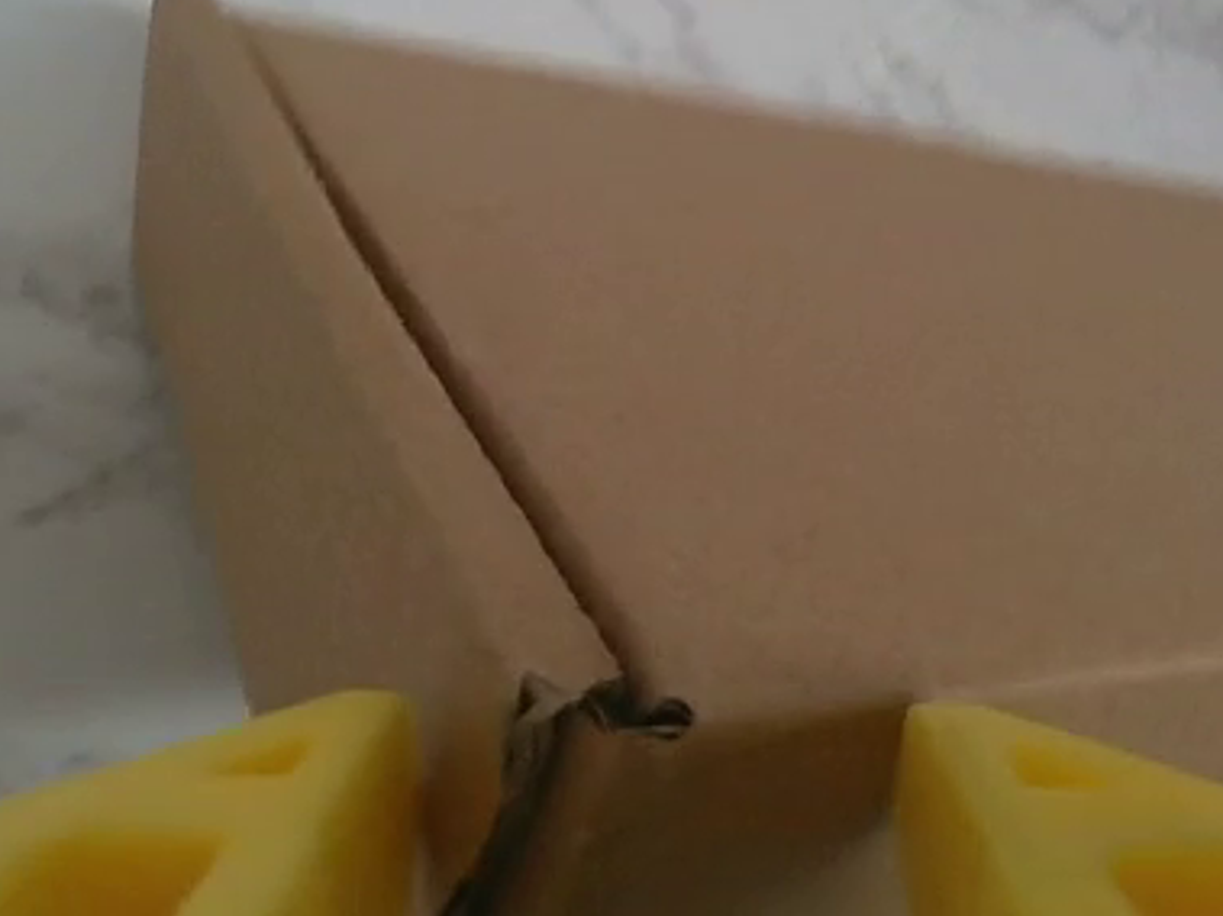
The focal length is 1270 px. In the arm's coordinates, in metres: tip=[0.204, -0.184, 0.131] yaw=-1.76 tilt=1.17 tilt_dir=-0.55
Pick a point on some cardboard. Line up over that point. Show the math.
Cardboard: pixel (659, 430)
Going straight down, the gripper lands at: (663, 762)
Error right in the picture ≈ 0.004 m
Error up in the picture ≈ 0.032 m
Picture right, in the arm's axes = (cos(yaw), sin(yaw)) = (cos(-1.76), sin(-1.76)) = (-0.188, -0.982)
Picture up, in the arm's axes = (-sin(yaw), cos(yaw)) = (0.982, -0.188)
Move = error right × picture right + error up × picture up = 0.004 × (-0.188, -0.982) + 0.032 × (0.982, -0.188) = (0.031, -0.010) m
New position = tip + move = (0.204, -0.184) + (0.031, -0.010) = (0.235, -0.194) m
Length of the move = √(0.031² + (-0.010)²) = 0.033 m
Lined up to begin with (within 0.02 m)? 0.033 ≥ 0.02, so no
